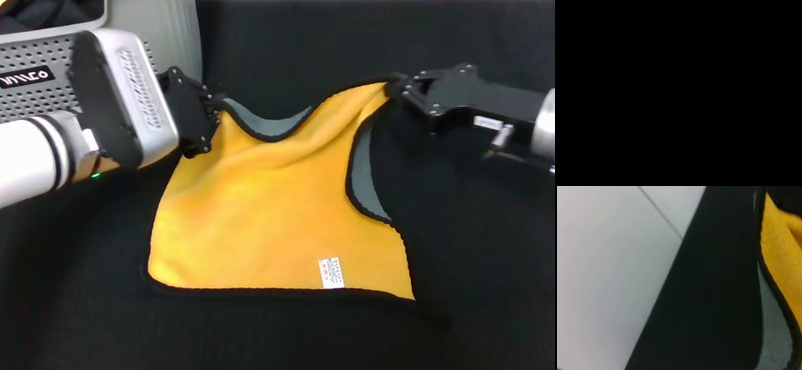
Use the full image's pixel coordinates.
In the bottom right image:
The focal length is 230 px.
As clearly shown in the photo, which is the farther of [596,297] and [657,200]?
[657,200]

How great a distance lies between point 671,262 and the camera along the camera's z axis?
19.00 inches

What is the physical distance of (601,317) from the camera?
36.1 cm

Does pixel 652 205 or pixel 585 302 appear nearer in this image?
pixel 585 302

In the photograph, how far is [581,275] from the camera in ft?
1.151

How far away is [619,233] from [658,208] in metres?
0.116

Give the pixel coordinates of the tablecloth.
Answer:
(710, 301)

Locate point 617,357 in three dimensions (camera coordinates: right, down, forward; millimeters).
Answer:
(-93, 123, 369)

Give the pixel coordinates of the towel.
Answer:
(783, 259)

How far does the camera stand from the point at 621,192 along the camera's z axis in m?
0.418

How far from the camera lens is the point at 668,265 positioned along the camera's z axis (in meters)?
0.479

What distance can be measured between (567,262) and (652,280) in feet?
0.505

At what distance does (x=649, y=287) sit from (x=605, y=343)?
4.95 inches

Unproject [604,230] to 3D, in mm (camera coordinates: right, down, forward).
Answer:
(-119, -80, 386)

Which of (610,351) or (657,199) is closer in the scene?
(610,351)

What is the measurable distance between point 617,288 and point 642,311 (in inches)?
2.43

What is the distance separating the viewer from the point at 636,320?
1.319 ft

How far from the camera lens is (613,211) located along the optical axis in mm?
402

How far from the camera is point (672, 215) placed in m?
0.509
